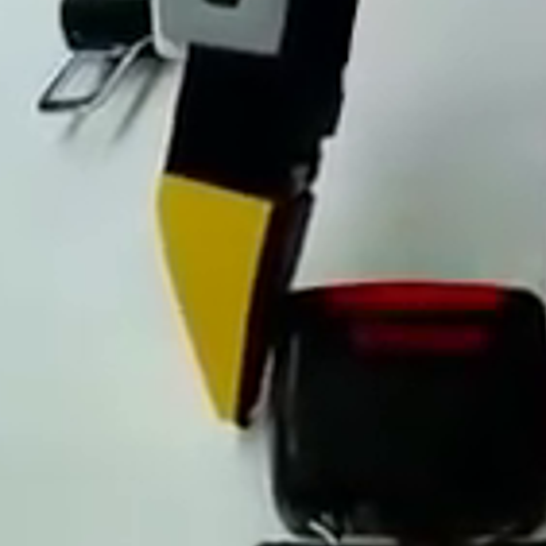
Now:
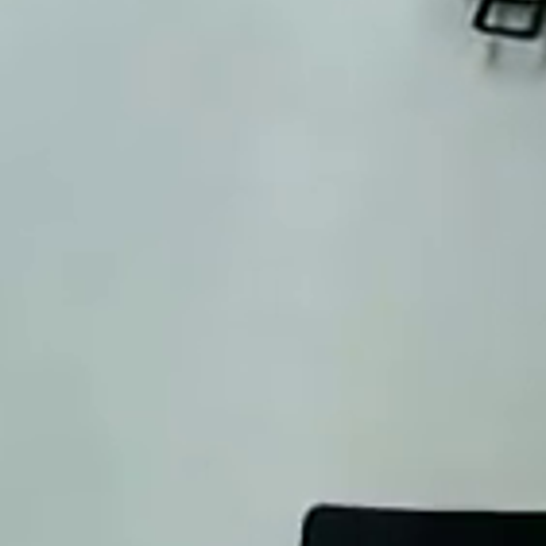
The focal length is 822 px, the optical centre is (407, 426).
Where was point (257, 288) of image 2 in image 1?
out of view
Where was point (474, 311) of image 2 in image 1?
out of view
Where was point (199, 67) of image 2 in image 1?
out of view
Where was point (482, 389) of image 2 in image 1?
out of view
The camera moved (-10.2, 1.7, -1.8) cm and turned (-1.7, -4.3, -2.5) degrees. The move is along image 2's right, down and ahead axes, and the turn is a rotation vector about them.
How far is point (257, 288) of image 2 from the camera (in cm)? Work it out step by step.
Match in image 1: out of view, so can't triangulate
Depth by eye ≈ 19.3 cm
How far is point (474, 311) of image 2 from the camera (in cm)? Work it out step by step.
Match in image 1: out of view, so can't triangulate
Depth by eye ≈ 18.7 cm
